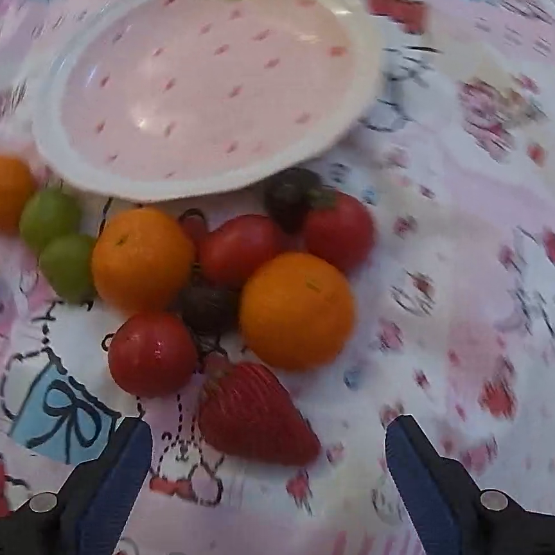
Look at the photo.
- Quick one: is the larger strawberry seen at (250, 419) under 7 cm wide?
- Yes.
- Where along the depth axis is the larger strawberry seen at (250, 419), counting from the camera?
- 13.0 cm.
